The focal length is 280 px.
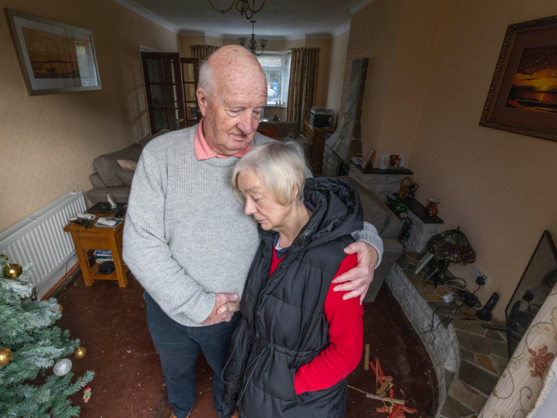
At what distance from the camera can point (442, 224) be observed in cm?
259

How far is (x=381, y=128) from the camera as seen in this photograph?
3029mm

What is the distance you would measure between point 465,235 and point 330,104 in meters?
4.90

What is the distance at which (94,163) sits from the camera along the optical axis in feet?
9.45

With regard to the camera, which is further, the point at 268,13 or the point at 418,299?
the point at 268,13

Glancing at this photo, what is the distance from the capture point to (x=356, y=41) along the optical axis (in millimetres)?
3791

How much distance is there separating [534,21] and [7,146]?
11.3 ft

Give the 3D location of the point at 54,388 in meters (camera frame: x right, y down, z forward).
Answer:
(-1.07, 0.86, 1.29)

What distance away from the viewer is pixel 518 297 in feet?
5.29

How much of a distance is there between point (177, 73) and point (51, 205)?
306 cm

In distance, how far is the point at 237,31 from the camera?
6.54m

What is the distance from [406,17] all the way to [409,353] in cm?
281

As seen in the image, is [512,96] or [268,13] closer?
[512,96]

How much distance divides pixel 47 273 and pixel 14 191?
682 millimetres

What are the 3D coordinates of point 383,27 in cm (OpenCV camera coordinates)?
(108, -188, 299)

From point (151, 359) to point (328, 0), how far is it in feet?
14.2

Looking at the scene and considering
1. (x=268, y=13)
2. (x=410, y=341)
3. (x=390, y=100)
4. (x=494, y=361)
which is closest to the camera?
(x=494, y=361)

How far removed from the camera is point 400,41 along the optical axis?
8.88 ft

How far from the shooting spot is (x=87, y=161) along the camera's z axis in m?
2.83

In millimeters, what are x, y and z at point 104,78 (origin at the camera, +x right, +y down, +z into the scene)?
(-2068, -1544, 3232)

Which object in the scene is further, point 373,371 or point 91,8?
point 91,8

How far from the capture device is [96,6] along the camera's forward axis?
3062 mm

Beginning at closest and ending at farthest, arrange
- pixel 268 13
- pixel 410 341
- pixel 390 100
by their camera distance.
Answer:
pixel 410 341, pixel 390 100, pixel 268 13
